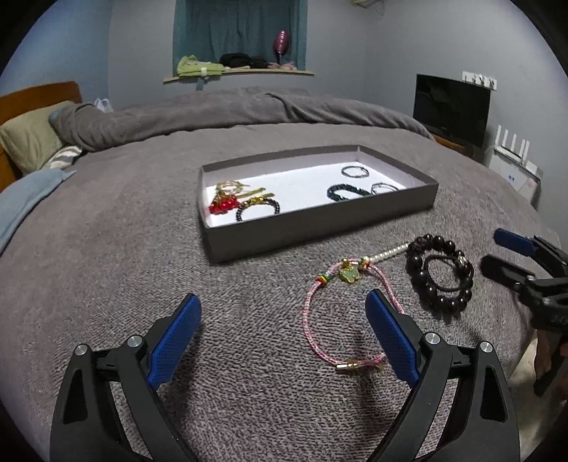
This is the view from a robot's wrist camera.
whats closer to the camera the surface at (350, 372) or the surface at (265, 133)
=> The surface at (350, 372)
Would the surface at (410, 137) be farther from the viewpoint than the surface at (153, 257)? Return a boolean.
=> True
Estimate how far from the lens the surface at (407, 338) is.
=> 0.069 meters
Is the camera more than 0.09 meters away from the surface at (380, 224)? Return a boolean.
=> True
What distance is the surface at (423, 222) from the camera at?
=> 0.224 meters
dist the surface at (410, 137) to the surface at (407, 338)?
=> 0.921 meters
The surface at (153, 257) to the surface at (423, 222), how far?
=> 0.294 meters
